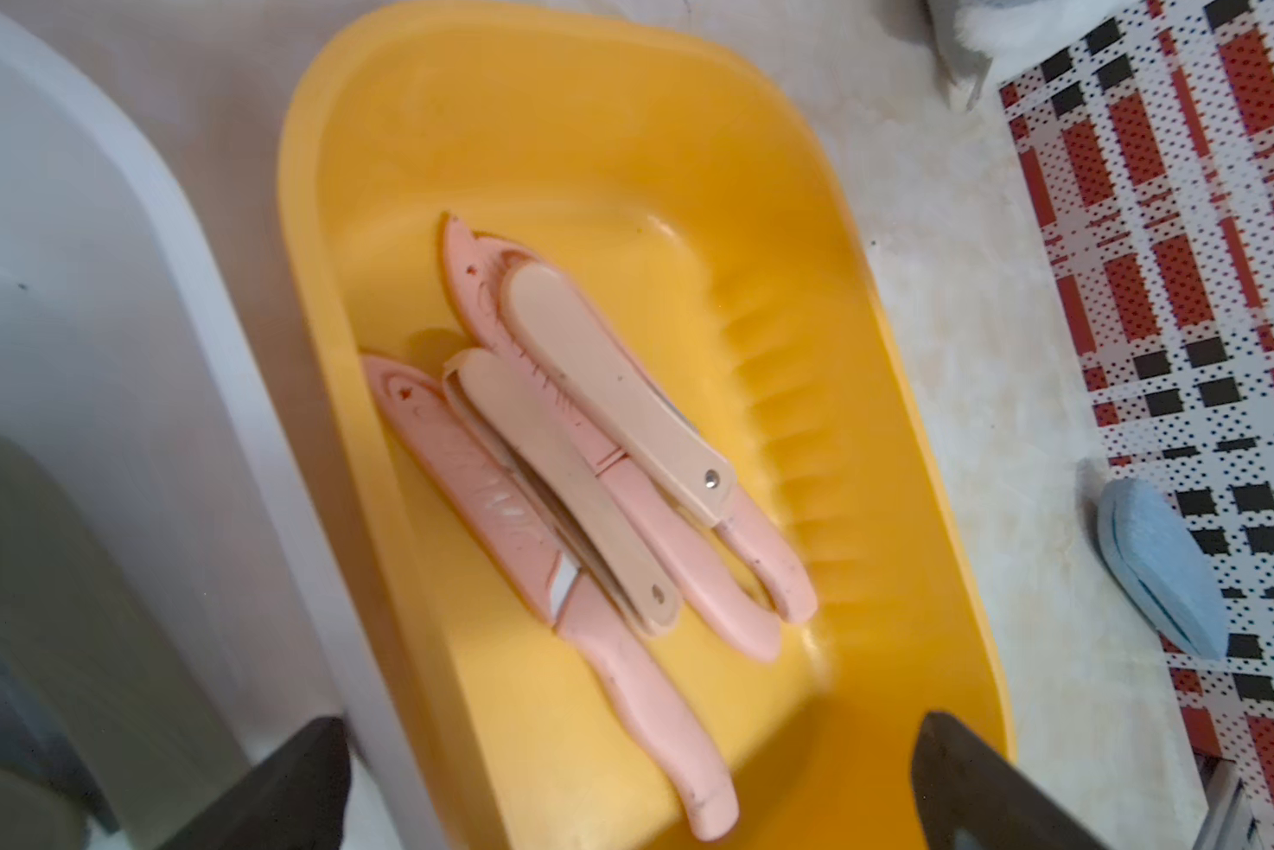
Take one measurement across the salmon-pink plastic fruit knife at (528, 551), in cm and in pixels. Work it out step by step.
Actual size ~ 17.7 cm
Opposite edges: (386, 359), (732, 825)
Size in pixels = sqrt((732 - 386)**2 + (825 - 359)**2) = 580 px
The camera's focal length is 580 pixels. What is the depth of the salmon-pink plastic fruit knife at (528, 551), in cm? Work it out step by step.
Distance from the camera = focal length * actual size / size in pixels = 580 * 17.7 / 580 = 17.7 cm
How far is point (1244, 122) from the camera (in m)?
0.428
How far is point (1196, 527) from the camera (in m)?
0.472
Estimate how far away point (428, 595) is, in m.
0.100
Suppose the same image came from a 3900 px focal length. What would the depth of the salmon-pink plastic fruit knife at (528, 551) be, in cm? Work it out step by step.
Distance from the camera = focal length * actual size / size in pixels = 3900 * 17.7 / 580 = 119.0 cm
